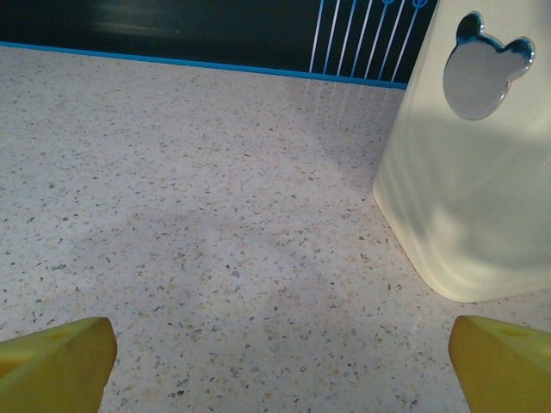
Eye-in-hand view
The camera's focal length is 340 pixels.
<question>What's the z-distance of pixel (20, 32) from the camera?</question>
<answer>Maybe 16.4 in.</answer>
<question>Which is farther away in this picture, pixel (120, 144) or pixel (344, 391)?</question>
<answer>Looks like pixel (120, 144).</answer>
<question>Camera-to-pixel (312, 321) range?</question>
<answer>Its depth is about 7.3 in.</answer>
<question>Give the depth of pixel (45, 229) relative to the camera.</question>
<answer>Approximately 8.3 in.</answer>
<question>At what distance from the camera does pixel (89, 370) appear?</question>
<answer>Approximately 3.3 in.</answer>
